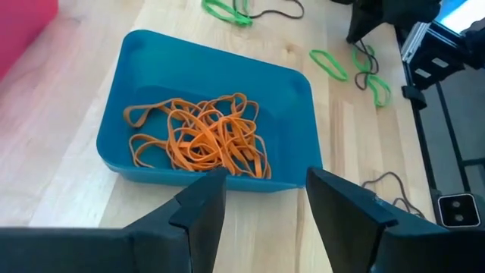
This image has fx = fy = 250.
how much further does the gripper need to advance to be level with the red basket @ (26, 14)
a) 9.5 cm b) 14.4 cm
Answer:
b)
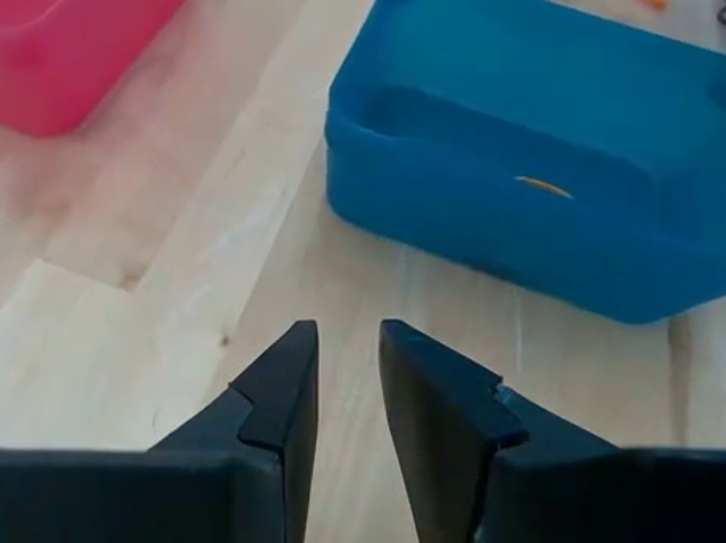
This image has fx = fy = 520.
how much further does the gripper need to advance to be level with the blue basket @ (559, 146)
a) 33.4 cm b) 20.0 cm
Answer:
b)
